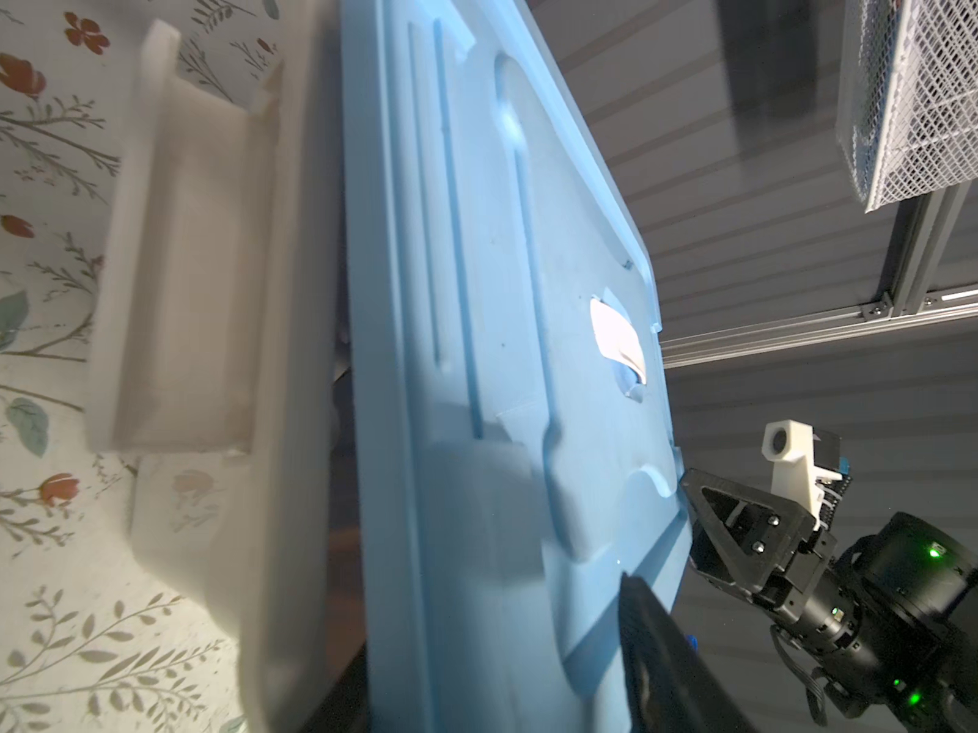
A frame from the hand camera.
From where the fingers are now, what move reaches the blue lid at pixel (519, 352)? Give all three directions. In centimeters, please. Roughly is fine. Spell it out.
Right zero centimetres, up four centimetres, forward five centimetres.
